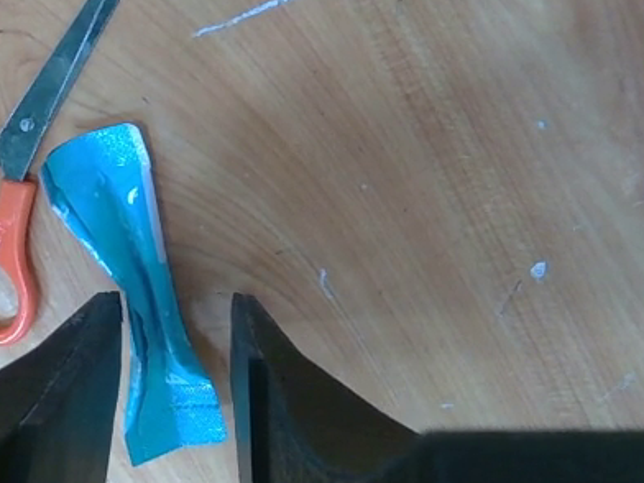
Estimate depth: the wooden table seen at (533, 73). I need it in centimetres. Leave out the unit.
12.2

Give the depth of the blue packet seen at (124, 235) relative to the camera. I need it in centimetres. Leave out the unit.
13.9

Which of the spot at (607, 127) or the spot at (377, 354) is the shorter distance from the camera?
spot at (607, 127)

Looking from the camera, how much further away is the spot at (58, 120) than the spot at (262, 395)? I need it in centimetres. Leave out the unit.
4.2

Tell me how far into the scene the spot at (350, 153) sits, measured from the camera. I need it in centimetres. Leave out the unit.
13.2

